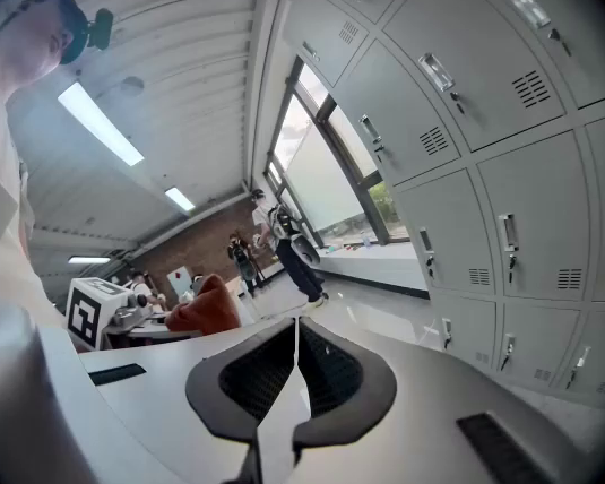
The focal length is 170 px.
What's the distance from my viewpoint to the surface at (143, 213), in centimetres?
~278.2 centimetres

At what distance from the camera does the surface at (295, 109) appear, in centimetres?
~190.2 centimetres

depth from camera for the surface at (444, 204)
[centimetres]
~41.4 centimetres

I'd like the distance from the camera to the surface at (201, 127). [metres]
~1.923 metres

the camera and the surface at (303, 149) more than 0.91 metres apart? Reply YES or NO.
YES

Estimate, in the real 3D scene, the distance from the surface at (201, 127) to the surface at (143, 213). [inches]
~93.7 inches

